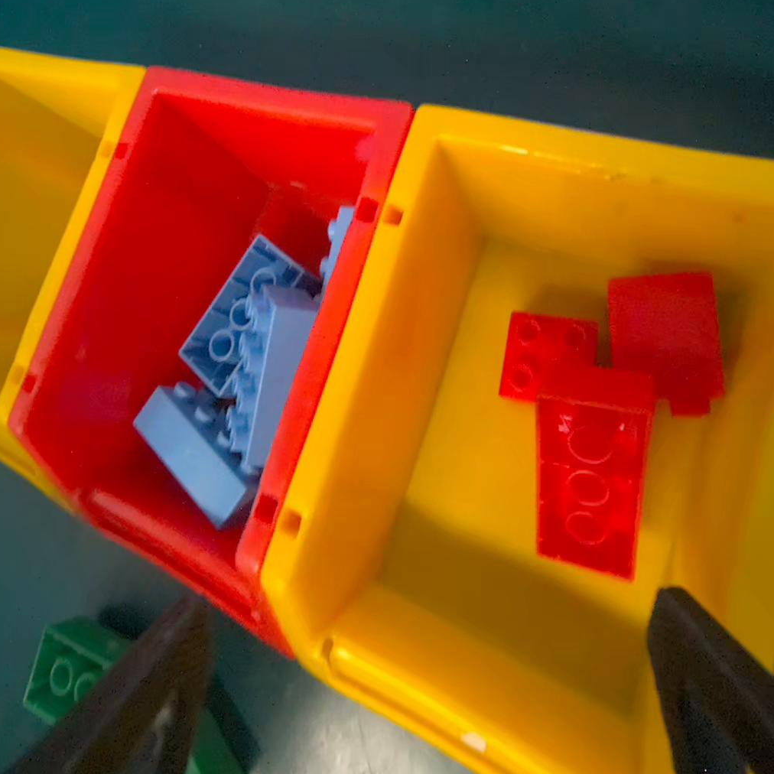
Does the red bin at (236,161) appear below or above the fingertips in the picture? above
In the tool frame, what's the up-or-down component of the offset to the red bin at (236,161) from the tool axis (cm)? up 4.8
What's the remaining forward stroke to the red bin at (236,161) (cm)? 17.6
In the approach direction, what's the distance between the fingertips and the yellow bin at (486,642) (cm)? 5.9
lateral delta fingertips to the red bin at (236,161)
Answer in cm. left 7.3
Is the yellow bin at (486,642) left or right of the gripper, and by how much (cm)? right 3.0
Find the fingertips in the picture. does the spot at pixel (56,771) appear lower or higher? lower
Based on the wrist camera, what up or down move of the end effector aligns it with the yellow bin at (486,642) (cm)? down 9.2
